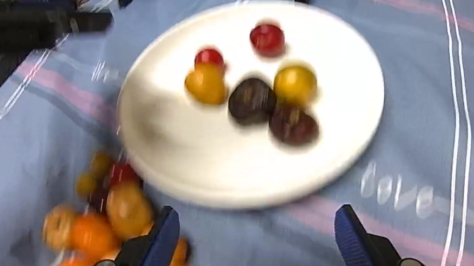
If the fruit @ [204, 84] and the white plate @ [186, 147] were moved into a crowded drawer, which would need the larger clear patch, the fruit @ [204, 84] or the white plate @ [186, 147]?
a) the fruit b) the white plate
b
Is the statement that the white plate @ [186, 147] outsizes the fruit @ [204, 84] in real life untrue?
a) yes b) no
b
